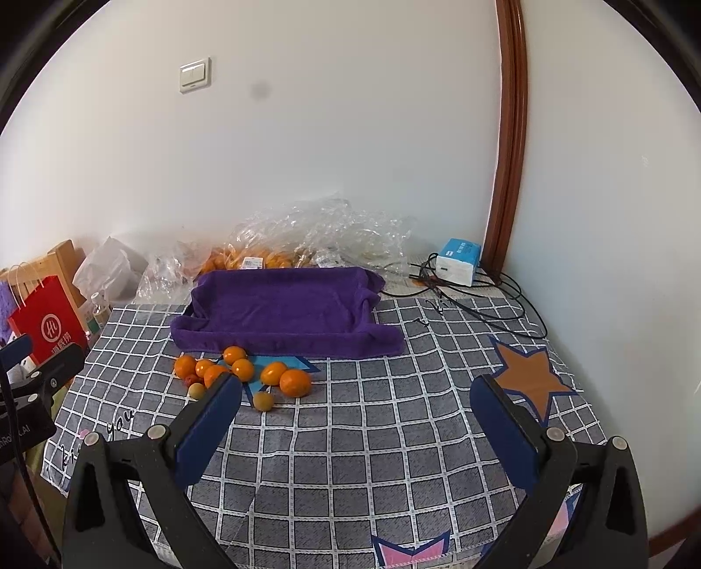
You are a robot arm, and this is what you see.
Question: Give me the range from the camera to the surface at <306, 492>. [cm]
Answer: 22.9cm

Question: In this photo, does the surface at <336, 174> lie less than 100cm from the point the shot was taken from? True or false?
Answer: true

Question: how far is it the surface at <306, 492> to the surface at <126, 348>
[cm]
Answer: 42.2cm

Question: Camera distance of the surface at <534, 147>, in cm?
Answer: 47.1cm

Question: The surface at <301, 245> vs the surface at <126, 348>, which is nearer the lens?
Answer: the surface at <126, 348>

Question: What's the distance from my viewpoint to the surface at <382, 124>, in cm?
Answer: 54.0cm

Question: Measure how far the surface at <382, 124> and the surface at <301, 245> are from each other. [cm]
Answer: 35.3cm

